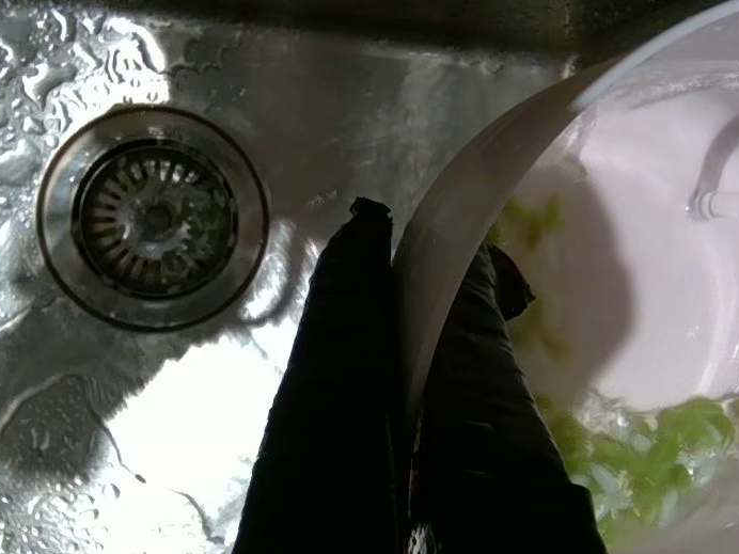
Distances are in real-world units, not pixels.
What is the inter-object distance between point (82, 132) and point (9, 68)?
44 mm

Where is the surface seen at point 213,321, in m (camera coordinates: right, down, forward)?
(-0.086, 0.025, 0.377)

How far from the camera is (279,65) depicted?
0.370 m

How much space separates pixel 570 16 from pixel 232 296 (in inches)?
8.89

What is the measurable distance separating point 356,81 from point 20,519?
29.7 cm

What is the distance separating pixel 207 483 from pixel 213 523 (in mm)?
24

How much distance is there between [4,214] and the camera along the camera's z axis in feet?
1.106

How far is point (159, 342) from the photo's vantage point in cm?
37.0

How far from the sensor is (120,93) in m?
0.347

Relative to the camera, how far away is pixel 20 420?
0.352m

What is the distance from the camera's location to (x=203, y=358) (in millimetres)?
377

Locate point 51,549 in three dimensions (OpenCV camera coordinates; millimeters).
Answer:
(-172, 147, 361)

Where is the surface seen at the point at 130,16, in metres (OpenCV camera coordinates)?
(-0.119, -0.129, 0.341)

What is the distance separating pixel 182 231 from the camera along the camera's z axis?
0.367 m

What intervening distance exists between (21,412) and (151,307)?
8.6cm

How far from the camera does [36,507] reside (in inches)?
14.07

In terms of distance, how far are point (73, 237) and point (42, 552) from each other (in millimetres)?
171

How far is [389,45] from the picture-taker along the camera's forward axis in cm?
38.3
